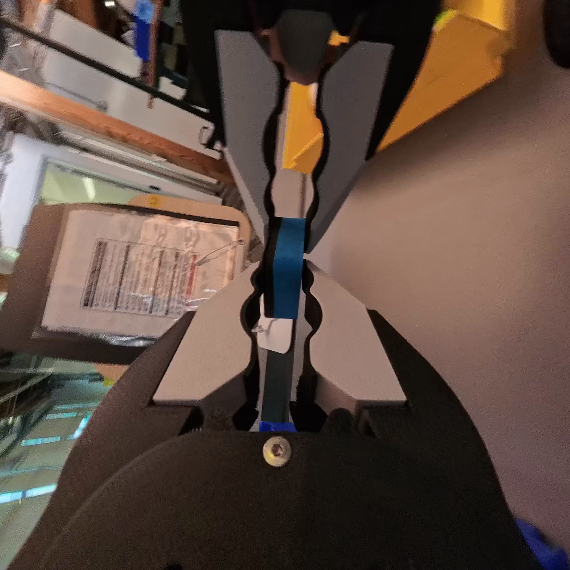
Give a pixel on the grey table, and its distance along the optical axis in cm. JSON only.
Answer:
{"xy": [447, 246], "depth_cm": 26.8}

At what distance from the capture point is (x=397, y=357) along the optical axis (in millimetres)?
75

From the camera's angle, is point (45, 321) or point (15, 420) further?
point (15, 420)

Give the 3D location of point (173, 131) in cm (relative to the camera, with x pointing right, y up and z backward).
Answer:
(-209.7, 288.4, -449.8)

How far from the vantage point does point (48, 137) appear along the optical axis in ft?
10.742

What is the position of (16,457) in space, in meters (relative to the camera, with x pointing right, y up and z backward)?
(-4.876, -3.126, -4.338)

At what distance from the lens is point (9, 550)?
2762mm

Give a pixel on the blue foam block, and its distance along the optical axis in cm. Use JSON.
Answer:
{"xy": [286, 246], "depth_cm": 12.7}

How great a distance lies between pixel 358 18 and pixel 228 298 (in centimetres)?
12.3

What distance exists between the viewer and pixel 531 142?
0.220m

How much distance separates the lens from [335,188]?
12.4 cm

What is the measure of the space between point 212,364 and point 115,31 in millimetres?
7876

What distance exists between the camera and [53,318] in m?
0.398

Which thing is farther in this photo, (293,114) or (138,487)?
(293,114)

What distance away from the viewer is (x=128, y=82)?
1.505 metres

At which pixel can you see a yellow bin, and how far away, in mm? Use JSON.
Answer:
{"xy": [432, 77], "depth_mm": 248}

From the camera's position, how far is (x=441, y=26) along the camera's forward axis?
0.203 m

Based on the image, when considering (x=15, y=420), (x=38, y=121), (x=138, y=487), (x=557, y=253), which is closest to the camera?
(x=138, y=487)

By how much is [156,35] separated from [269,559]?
257.3cm

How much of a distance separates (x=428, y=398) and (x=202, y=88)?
142mm
